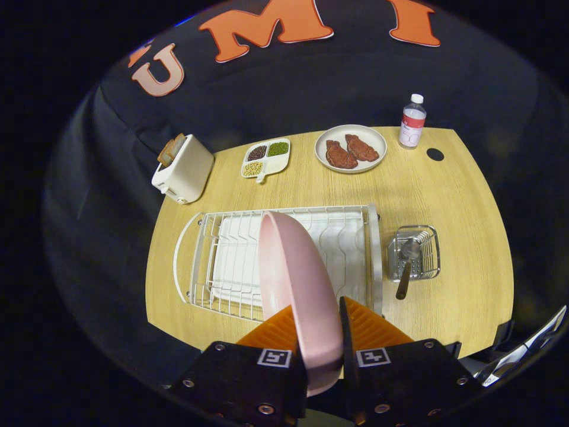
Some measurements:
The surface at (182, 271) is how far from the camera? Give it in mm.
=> 503
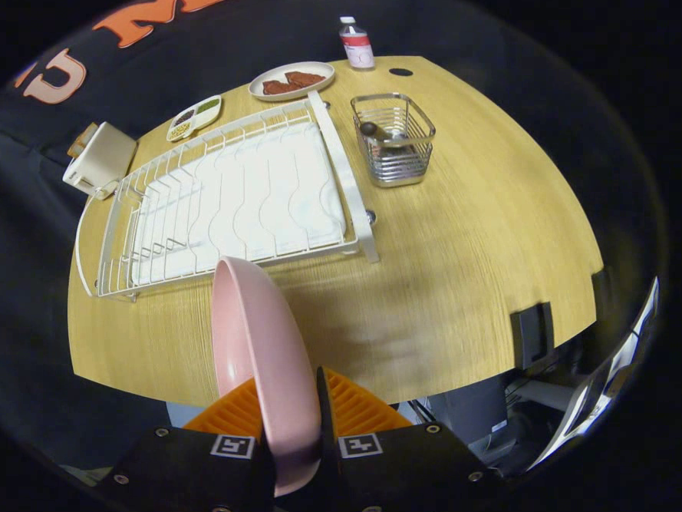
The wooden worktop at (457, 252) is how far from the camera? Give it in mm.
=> 265
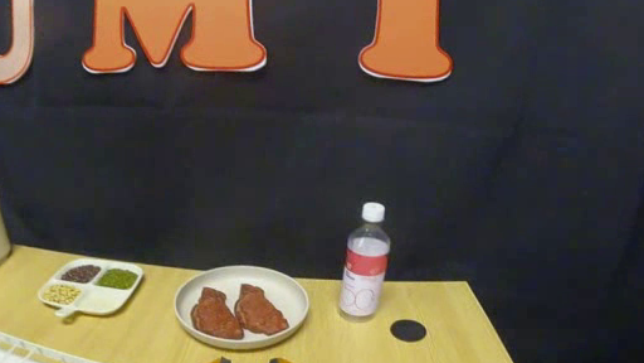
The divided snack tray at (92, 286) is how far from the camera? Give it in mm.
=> 557
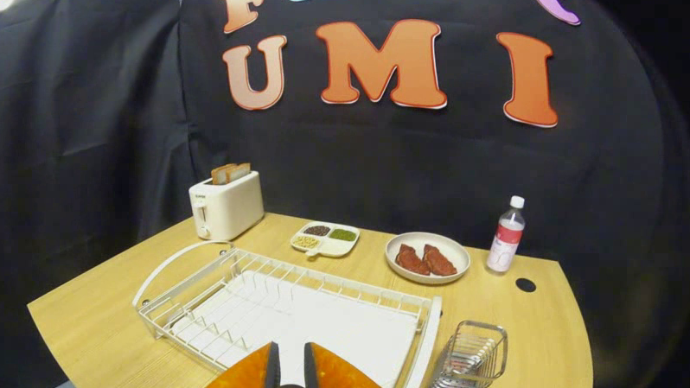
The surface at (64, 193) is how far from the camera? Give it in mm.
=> 591
